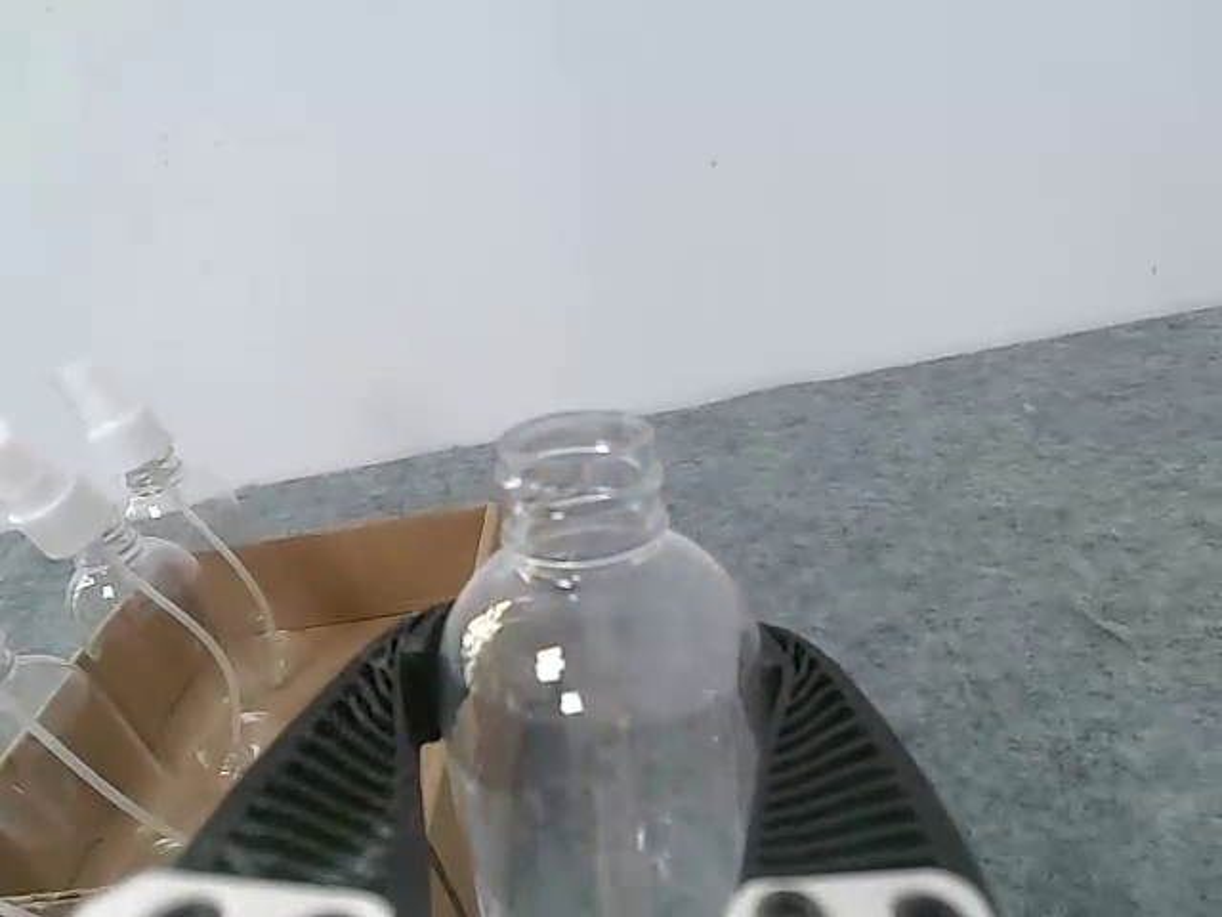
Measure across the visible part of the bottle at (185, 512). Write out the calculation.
True size ≈ 13.8 cm
Edges: (79, 362), (285, 653)
Size in pixels = √((285 - 79)² + (653 - 362)²) = 357 px
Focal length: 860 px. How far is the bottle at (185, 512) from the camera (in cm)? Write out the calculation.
Distance from the camera = focal length · true size / size in pixels = 860 · 13.8 / 357 = 33.2 cm
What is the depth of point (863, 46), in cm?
40.7
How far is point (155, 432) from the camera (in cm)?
31.0
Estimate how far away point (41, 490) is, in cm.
25.2
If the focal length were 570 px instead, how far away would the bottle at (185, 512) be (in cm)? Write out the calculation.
Distance from the camera = focal length · true size / size in pixels = 570 · 13.8 / 357 = 22.0 cm
